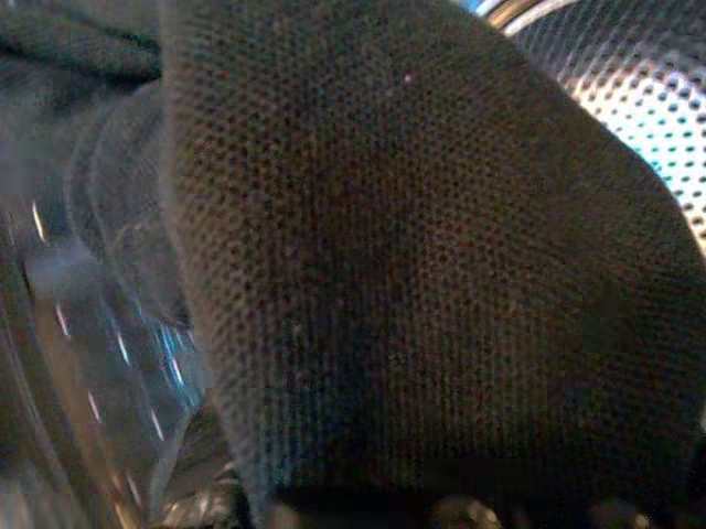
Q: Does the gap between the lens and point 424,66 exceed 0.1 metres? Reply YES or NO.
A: NO
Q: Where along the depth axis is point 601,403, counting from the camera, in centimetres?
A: 6.1 centimetres
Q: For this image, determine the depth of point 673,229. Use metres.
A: 0.067 metres
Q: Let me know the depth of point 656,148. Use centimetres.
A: 38.7 centimetres
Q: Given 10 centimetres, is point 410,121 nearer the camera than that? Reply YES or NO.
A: YES
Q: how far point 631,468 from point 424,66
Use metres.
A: 0.062 metres
